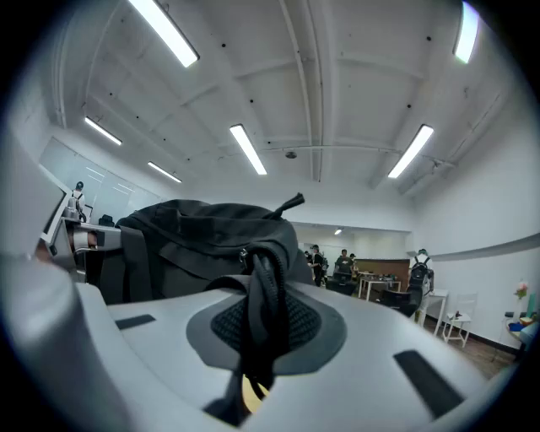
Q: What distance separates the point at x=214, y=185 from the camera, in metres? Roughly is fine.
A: 4.78 metres
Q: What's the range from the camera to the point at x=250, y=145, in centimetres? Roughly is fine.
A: 190 centimetres
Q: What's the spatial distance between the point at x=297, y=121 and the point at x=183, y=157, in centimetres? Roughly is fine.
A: 399 centimetres
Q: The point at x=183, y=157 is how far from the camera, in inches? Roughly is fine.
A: 148 inches
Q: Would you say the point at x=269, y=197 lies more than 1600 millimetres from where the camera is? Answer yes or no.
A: yes
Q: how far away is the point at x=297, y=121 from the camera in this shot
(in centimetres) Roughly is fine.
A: 215 centimetres
